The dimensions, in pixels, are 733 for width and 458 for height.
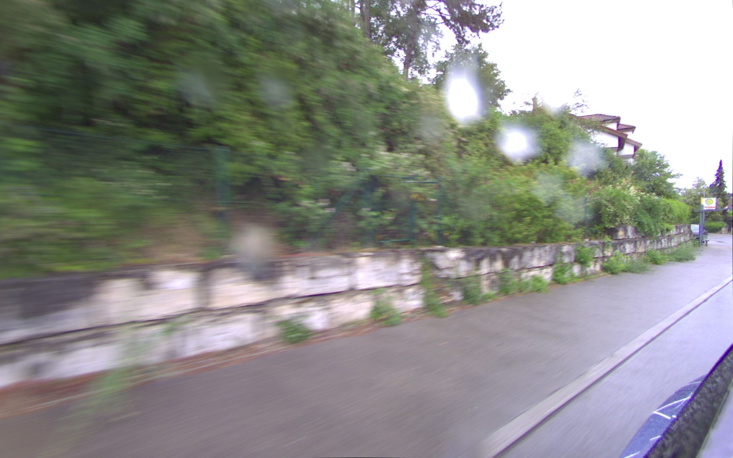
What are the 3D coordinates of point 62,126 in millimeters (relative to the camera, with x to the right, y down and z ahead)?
(-3549, -1124, 4501)

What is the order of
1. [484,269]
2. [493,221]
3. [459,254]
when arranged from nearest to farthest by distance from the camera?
[459,254]
[484,269]
[493,221]

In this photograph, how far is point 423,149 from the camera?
9.85 meters

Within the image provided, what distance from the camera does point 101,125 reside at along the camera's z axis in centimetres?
465

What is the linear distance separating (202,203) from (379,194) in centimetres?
353

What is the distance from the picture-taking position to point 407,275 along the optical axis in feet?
19.2

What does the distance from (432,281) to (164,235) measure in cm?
426

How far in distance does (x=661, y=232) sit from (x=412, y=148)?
578 inches

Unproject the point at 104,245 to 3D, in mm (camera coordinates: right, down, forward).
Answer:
(-2750, 217, 4056)

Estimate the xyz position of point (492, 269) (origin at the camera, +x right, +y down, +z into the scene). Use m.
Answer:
(2.56, 0.84, 7.43)

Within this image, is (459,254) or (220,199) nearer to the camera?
(220,199)

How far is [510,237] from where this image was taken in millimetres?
9408

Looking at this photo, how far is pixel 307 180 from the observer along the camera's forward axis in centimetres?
629

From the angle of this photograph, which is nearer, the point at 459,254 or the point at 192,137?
the point at 192,137

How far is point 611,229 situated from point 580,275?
4.55 m

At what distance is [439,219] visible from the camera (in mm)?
7254

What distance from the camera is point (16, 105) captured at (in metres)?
4.27

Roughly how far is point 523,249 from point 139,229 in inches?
284

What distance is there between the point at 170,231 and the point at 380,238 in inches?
149

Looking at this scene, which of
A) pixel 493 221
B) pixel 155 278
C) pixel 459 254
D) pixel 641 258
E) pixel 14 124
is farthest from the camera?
pixel 641 258

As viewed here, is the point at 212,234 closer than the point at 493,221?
Yes

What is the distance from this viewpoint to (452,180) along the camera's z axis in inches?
304

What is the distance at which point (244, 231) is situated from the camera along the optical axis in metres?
5.38
